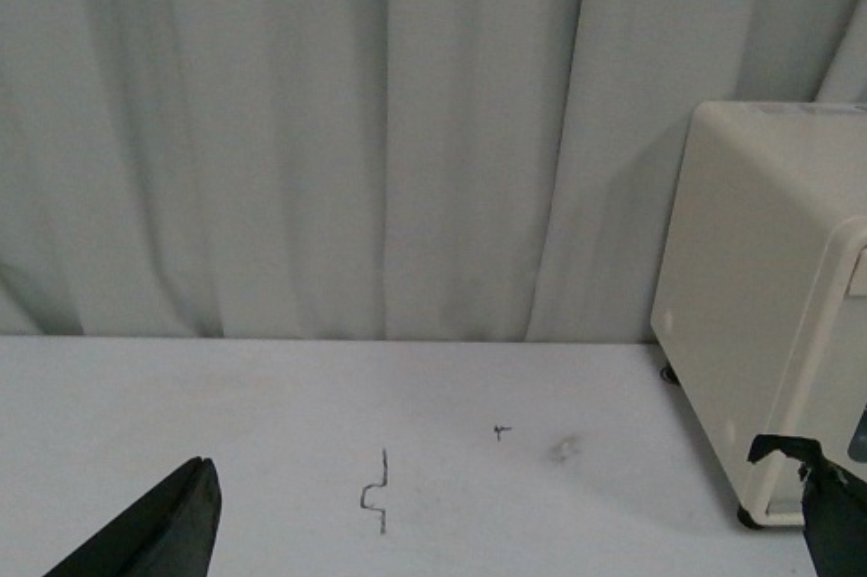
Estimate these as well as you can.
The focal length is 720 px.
Q1. what's the forward distance to the oven at <839, 320> from the fingertips along the gripper's pointing direction
(in inches) No need to be exact. Answer in a sentence.
A1. Only counting the approach direction, the oven at <839, 320> is forward of the fingertip plane by 8 inches.

Q2. Is the gripper currently to the right of the oven at <839, 320>, so that it must move left?
A2. No.

